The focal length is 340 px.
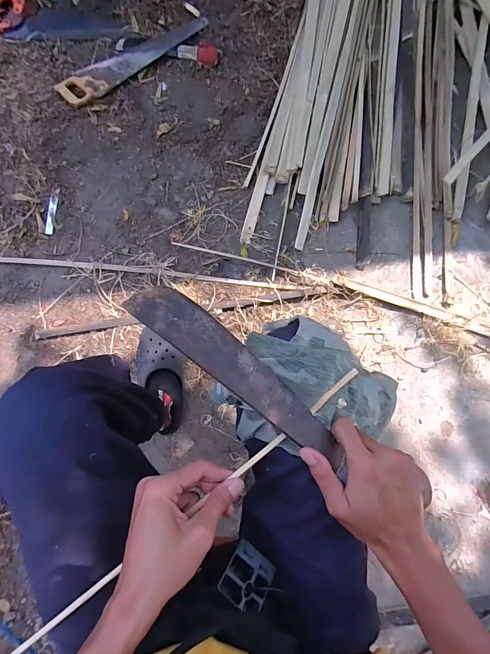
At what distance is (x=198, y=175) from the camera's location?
1.034 metres

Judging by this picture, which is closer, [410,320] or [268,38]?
[410,320]

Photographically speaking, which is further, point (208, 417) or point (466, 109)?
point (466, 109)

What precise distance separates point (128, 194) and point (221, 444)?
767 millimetres

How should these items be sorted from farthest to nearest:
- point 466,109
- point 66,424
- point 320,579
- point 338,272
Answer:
point 466,109 → point 338,272 → point 320,579 → point 66,424

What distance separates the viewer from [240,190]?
40.16 inches

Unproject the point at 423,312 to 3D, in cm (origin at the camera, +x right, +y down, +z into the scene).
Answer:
(46.8, -3.7, 89.0)

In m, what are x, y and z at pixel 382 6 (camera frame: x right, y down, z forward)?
(0.437, -1.022, 1.080)

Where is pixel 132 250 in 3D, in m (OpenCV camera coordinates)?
(-0.321, -0.217, 0.967)

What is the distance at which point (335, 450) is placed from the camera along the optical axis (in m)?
0.359

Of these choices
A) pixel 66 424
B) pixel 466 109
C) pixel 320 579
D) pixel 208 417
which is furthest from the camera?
pixel 466 109

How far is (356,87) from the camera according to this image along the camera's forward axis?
102.8 centimetres

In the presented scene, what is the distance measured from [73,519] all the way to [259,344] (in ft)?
0.826

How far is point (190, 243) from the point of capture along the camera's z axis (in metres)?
0.969

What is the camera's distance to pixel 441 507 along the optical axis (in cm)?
78.0

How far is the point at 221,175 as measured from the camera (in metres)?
1.032

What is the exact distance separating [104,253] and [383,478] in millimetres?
902

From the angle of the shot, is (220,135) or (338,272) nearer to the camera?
(338,272)

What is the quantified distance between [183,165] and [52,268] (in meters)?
0.493

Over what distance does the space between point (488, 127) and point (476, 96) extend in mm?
147

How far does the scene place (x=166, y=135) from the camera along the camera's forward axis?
1060mm

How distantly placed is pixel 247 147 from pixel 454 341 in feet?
2.658

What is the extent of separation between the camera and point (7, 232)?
98.6 centimetres
